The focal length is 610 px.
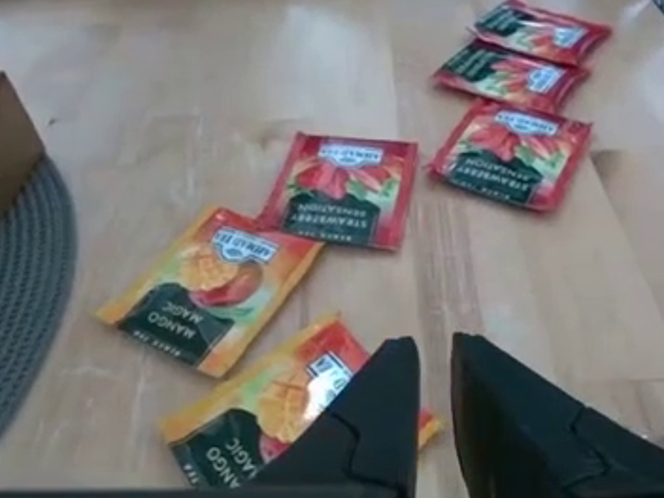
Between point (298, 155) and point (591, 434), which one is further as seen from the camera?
point (298, 155)

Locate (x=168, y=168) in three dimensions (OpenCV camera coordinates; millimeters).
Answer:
(-84, -42, 322)

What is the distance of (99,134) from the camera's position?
350mm

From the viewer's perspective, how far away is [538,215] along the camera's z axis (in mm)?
271

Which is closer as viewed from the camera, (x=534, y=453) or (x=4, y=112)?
(x=534, y=453)

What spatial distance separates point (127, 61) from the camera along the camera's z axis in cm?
40.6

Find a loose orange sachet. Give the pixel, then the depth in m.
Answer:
(263, 417), 0.213 m

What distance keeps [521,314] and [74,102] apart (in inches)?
11.46

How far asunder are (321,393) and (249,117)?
18.6 centimetres

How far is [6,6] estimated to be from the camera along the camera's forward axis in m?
0.486

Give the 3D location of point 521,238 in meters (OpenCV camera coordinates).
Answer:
(0.083, -0.005, 0.262)

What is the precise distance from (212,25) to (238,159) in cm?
16.1

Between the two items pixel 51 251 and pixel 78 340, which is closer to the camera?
pixel 78 340

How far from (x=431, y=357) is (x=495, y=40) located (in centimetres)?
23.3

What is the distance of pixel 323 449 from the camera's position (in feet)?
0.216

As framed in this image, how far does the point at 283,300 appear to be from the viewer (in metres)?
0.250

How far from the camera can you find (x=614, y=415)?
0.661 feet

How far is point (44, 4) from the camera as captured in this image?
1.583ft
